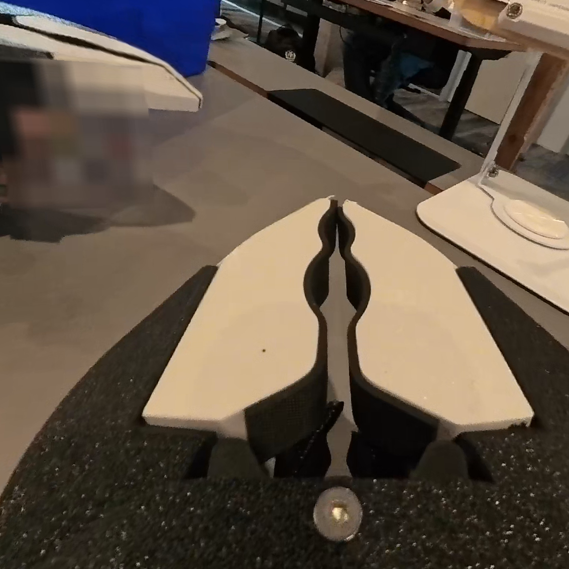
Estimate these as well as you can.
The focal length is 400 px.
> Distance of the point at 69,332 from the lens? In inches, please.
It's about 7.9 in away.
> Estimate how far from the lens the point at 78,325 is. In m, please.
I'd say 0.205 m.
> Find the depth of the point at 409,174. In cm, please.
Maybe 40.8 cm.
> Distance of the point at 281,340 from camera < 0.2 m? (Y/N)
Y
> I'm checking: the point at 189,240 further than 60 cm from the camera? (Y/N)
N
